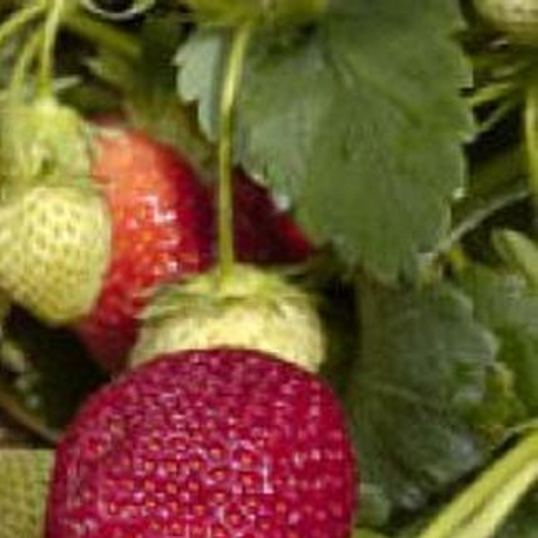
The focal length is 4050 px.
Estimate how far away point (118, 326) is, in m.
0.546
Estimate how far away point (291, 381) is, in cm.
49.6
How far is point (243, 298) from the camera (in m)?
0.522
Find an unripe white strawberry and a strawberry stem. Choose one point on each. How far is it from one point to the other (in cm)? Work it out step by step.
Unripe white strawberry: at (233, 317), depth ≈ 52.0 cm
Strawberry stem: at (229, 150), depth ≈ 53.0 cm
Difference in the image plane ≈ 2.2 cm
Depth difference = 53.0 - 52.0 = 1.0 cm
Straight-line distance = √(difference in the image plane² + depth difference²) = √(2.2² + 1.0²) = 2.4 cm
